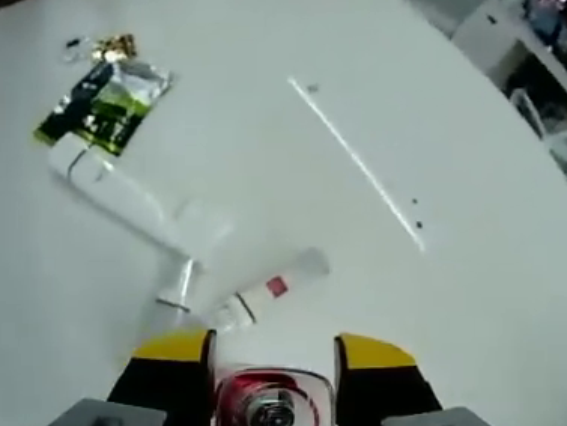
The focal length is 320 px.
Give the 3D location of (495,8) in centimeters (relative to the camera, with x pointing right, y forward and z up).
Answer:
(150.0, 149.7, 137.7)

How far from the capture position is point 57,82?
0.307 metres

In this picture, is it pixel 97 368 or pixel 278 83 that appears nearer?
pixel 97 368

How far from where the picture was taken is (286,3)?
1.735ft

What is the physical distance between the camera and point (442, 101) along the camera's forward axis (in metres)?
0.510

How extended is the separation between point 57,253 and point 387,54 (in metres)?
0.604

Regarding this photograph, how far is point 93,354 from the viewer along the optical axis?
0.676ft

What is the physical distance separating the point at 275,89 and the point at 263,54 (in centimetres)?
7.7

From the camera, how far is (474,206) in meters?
0.402

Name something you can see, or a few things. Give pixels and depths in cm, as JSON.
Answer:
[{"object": "small red-labelled bottle", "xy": [266, 295], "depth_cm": 24.2}, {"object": "long white tube", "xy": [133, 206], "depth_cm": 25.5}]

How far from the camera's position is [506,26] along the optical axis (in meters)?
1.378

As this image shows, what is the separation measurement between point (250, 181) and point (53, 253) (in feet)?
0.679

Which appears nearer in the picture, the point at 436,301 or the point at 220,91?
the point at 436,301

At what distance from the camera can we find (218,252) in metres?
0.278

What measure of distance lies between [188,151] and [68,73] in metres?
0.218

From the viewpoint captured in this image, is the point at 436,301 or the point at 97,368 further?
the point at 436,301

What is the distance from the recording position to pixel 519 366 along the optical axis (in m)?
0.302

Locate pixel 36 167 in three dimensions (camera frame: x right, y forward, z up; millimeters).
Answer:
(-256, 255, 41)
